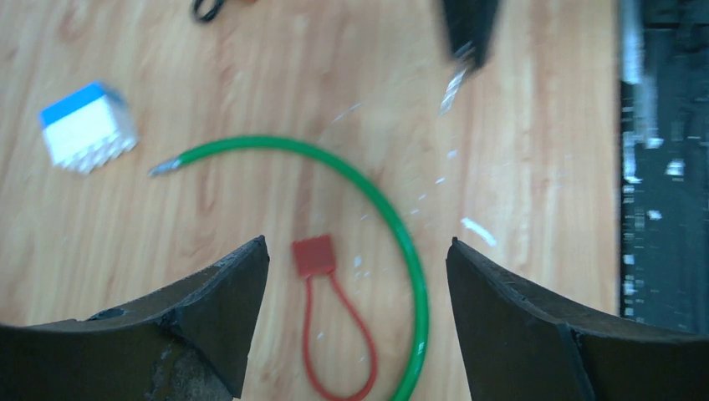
As far as I can tell, pixel (185, 22) is 37.5 centimeters from the camera.
A straight line from pixel (678, 129) to pixel (537, 38) would be 14.2 centimeters long.
The depth at pixel (537, 38) is 32.9 centimeters.
From the lens, pixel (632, 153) is about 30.3 centimeters away.
The depth at pixel (578, 251) is 29.5 centimeters.
Measured from the camera, pixel (144, 281) is 33.3 centimeters away.
